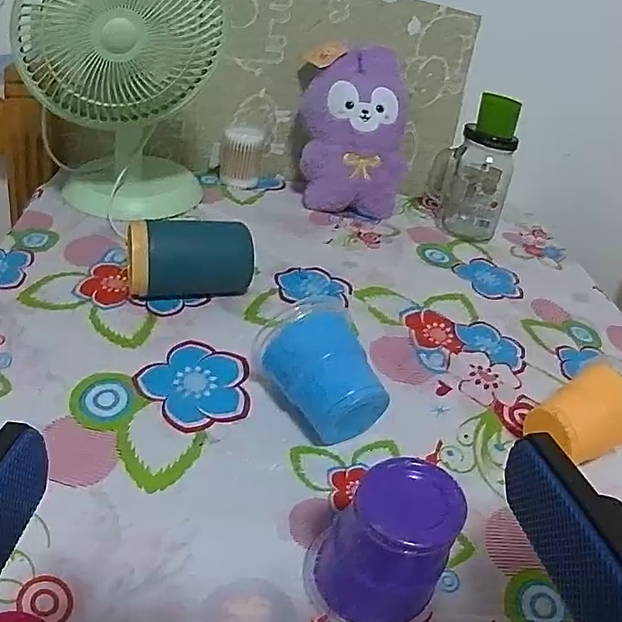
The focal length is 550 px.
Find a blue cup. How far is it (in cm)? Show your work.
Pixel: (324, 377)
Endpoints: (289, 316), (355, 437)
Apparent size = √((355 − 289)² + (437 − 316)²) = 138 px
True size ≈ 9.3 cm
Distance from the camera = focal length × true size ÷ apparent size = 550 × 9.3 ÷ 138 = 37.1 cm
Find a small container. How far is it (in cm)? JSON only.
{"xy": [241, 155], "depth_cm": 71.5}
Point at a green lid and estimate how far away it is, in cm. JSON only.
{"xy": [499, 117], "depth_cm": 61.4}
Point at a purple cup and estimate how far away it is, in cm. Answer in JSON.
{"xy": [392, 542], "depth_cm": 21.2}
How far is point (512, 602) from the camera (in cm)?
25.6
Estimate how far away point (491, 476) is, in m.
0.344
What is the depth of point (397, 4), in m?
0.670
